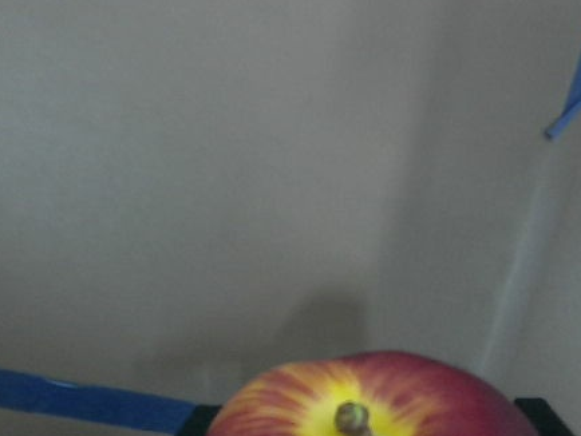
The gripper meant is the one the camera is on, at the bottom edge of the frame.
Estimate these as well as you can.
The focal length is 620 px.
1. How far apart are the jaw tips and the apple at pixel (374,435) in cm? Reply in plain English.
3.3 centimetres away.
